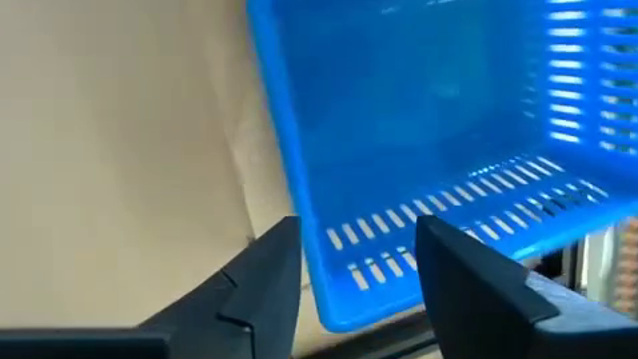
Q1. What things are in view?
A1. A plastic basket, a pale surface and two dark gripper fingers

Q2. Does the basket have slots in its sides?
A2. Yes, it does

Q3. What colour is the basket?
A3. Blue

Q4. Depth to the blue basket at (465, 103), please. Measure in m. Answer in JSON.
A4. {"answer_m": 0.234}

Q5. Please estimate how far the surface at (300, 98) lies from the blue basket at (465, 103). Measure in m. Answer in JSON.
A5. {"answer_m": 0.092}

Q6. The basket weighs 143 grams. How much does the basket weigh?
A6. 143 grams

